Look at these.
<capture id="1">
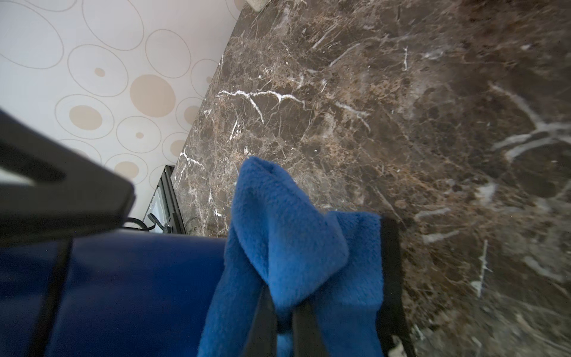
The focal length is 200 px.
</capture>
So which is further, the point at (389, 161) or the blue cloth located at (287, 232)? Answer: point at (389, 161)
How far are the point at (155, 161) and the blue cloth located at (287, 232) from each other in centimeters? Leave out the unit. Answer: 69.1
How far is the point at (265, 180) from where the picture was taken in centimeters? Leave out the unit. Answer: 8.2
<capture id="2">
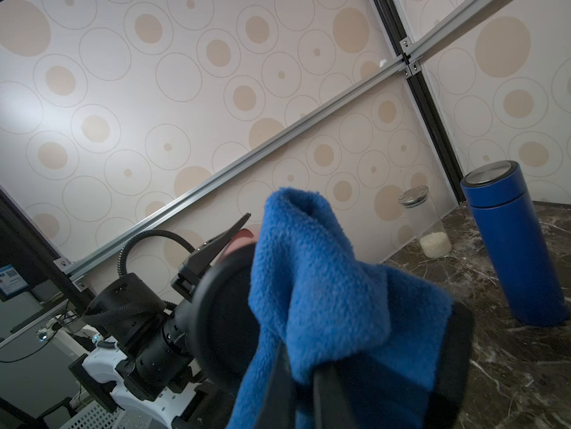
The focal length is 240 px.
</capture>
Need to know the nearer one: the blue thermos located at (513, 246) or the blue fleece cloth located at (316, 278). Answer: blue fleece cloth
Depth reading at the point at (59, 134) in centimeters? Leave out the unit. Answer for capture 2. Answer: 59.8
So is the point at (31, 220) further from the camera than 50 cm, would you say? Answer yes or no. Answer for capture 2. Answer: Yes.
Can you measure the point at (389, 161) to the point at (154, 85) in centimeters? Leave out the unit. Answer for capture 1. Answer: 60.6
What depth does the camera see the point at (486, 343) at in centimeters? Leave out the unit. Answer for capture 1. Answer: 12.5
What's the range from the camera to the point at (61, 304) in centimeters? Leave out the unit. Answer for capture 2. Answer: 77.5
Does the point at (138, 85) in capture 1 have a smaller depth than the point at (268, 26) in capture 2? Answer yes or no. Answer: Yes.
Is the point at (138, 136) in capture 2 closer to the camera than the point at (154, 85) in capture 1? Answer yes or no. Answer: No.
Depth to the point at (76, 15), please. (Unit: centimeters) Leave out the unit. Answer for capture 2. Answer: 56.6
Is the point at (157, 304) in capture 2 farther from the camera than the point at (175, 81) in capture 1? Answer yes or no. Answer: No.
